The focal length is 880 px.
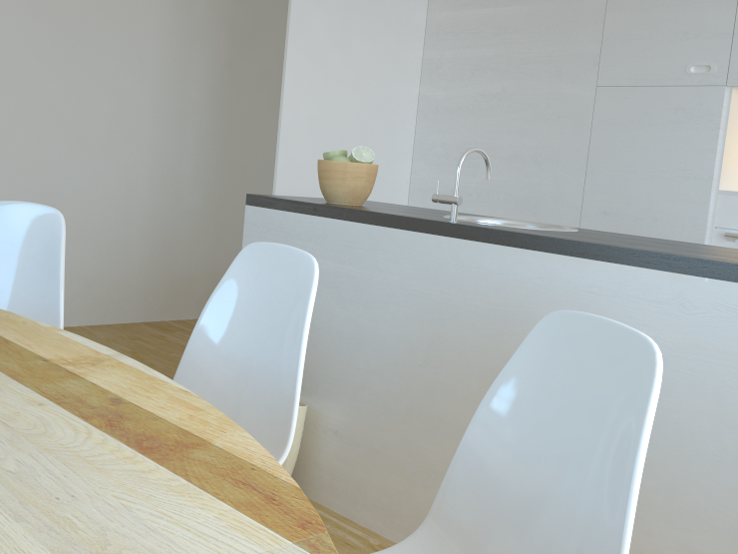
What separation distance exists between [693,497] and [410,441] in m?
0.83

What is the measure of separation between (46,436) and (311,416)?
6.06 feet

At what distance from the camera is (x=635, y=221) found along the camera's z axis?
4007 mm

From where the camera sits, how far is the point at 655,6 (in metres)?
3.92

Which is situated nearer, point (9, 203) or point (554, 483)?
point (554, 483)

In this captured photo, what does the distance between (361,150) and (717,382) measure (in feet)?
4.59

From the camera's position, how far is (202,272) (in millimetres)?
5695

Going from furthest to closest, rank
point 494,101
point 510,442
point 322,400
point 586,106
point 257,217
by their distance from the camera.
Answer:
point 494,101
point 586,106
point 257,217
point 322,400
point 510,442

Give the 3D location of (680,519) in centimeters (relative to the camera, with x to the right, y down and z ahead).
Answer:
(69, 53, 199)

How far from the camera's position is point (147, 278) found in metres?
5.41

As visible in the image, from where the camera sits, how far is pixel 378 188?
4.79 meters

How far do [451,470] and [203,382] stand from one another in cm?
71

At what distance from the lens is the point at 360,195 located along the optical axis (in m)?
2.91

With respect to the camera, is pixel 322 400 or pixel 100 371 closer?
pixel 100 371

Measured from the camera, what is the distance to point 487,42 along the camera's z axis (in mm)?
4561

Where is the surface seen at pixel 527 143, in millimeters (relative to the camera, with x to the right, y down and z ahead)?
(782, -663, 4402)

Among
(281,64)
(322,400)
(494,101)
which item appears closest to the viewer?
(322,400)

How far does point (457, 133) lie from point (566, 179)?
73cm

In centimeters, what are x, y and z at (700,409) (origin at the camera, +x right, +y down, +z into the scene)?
(72, 29, 196)

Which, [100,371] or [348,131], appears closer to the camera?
[100,371]

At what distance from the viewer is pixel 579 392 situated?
127cm

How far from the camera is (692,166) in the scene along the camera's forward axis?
3818 millimetres

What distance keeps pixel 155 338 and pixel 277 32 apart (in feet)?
7.32
